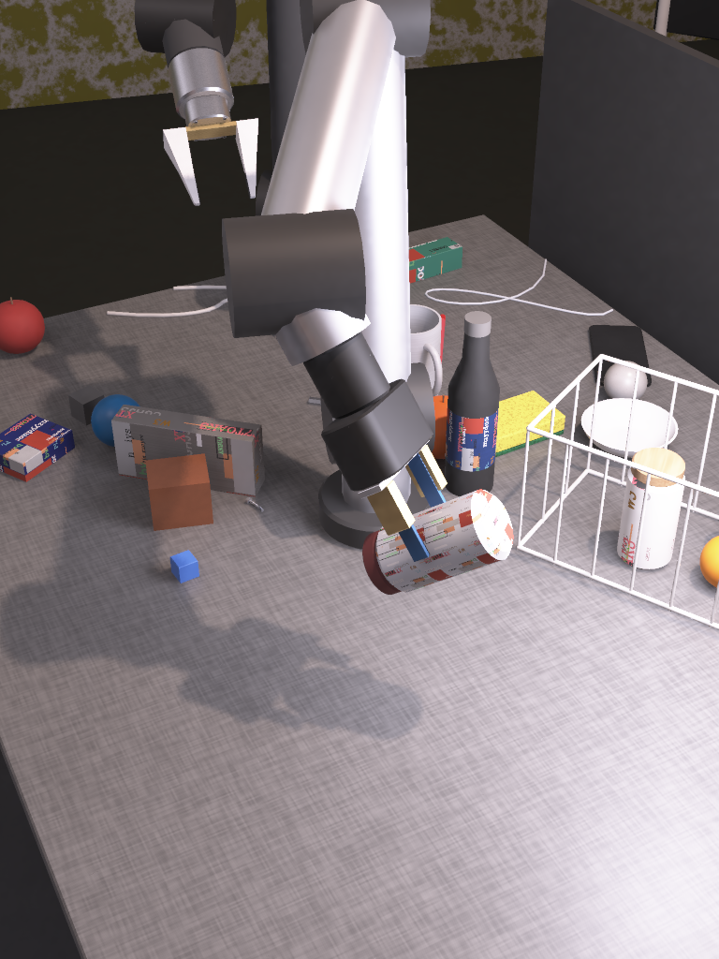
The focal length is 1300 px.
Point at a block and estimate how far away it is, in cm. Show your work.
Pixel: (184, 567)
Edges: (171, 571), (197, 562)
Apparent span = √((197 − 171)² + (571 − 562)²) = 28 px
Real span ≈ 3.1 cm
Distance from the camera = focal length × real span / apparent span = 1300 × 3.1 / 28 = 143.9 cm
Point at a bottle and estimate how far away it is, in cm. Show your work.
Pixel: (472, 412)
Edges: (447, 402), (498, 404)
Apparent span = √((498 − 447)² + (404 − 402)²) = 51 px
Real span ≈ 5.8 cm
Distance from the camera = focal length × real span / apparent span = 1300 × 5.8 / 51 = 147.8 cm
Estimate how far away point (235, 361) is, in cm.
183.1
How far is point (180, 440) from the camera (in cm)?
155.4
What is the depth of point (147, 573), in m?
1.463
